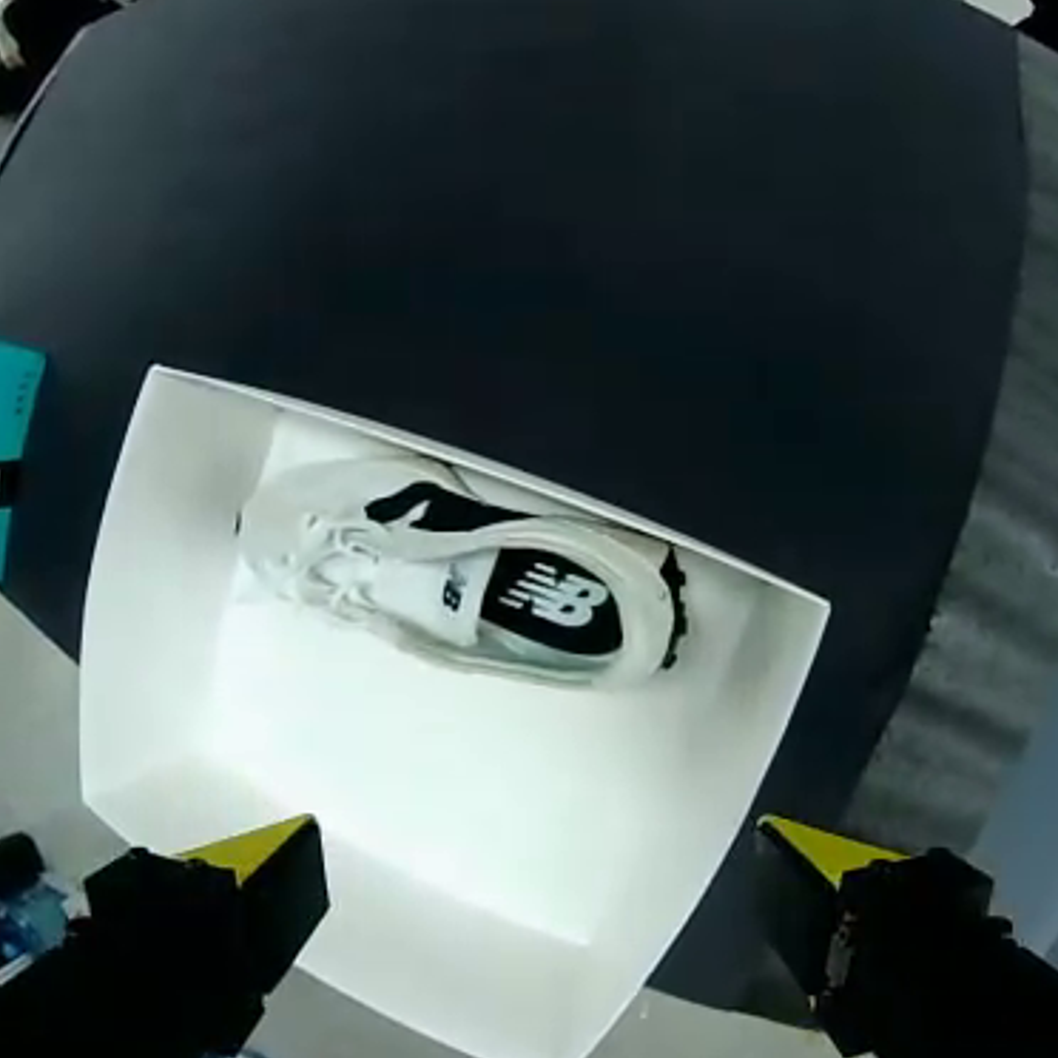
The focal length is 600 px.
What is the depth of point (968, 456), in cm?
31.8
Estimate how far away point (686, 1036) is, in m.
1.201
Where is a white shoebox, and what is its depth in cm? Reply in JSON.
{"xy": [530, 834], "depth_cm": 39.9}
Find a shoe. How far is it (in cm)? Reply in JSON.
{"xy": [385, 544], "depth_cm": 31.0}
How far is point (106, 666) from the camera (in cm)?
32.5
